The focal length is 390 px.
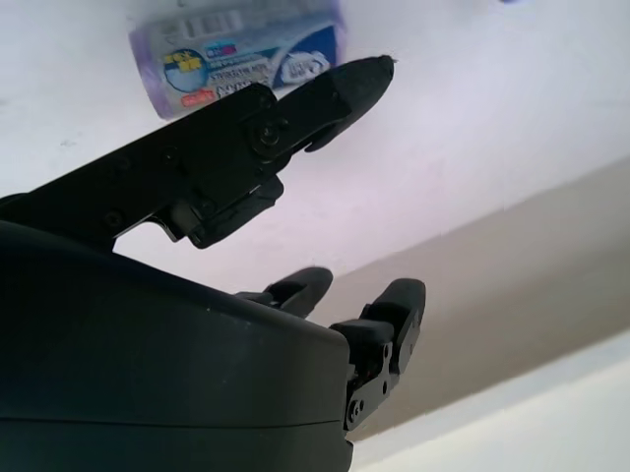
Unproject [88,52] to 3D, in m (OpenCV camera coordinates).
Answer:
(-0.136, -0.107, 0.222)

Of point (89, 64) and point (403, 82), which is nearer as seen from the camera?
point (89, 64)

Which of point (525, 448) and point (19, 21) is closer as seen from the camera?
point (19, 21)

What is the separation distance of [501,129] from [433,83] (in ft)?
0.478

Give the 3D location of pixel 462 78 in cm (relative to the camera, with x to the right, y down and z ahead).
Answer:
(12.4, -14.2, 34.3)

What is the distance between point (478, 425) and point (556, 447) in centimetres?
10.4

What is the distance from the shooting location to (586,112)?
0.464 meters

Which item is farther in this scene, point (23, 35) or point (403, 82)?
point (403, 82)

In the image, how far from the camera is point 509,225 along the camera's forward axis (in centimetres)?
65.9

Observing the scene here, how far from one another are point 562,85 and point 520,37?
0.376 ft

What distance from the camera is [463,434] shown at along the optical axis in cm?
57.1

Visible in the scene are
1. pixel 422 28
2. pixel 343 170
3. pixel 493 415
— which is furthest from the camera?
pixel 493 415

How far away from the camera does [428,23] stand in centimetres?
28.0

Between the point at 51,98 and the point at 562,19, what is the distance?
0.390 metres

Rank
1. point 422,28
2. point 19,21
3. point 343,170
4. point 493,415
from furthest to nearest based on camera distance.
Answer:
point 493,415 → point 343,170 → point 422,28 → point 19,21

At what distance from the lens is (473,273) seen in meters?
0.665

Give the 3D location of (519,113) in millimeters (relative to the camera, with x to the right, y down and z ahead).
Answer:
(215, -136, 421)

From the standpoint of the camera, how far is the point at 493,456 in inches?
21.89

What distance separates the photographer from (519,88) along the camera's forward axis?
0.381 metres

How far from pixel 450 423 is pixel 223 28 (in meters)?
0.589

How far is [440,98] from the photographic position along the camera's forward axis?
35.7 centimetres

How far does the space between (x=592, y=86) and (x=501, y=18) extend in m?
0.197

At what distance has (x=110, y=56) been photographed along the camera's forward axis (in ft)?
0.748
